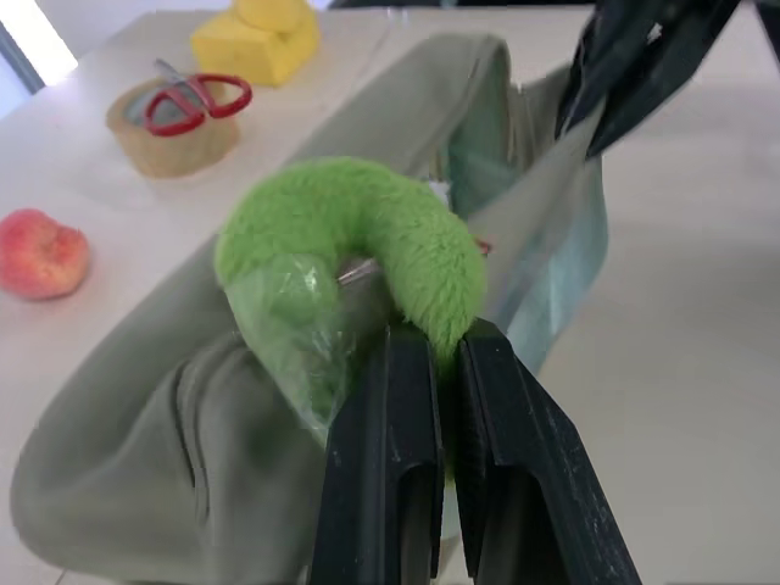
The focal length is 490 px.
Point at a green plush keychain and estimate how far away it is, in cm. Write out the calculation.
Location: (326, 212)
Endpoints: (245, 339), (456, 217)
Size in pixels = √((456 - 245)² + (339 - 217)²) = 244 px
Physical size ≈ 4.6 cm
Distance = focal length × physical size / size in pixels = 490 × 4.6 / 244 = 9.2 cm
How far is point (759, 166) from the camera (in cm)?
34.0
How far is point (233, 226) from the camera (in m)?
0.093
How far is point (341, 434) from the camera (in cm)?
6.5
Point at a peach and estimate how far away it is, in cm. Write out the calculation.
Location: (44, 255)
Endpoints: (44, 213), (44, 297)
Size in pixels = 297 - 213 = 84 px
Physical size ≈ 5.6 cm
Distance = focal length × physical size / size in pixels = 490 × 5.6 / 84 = 32.7 cm
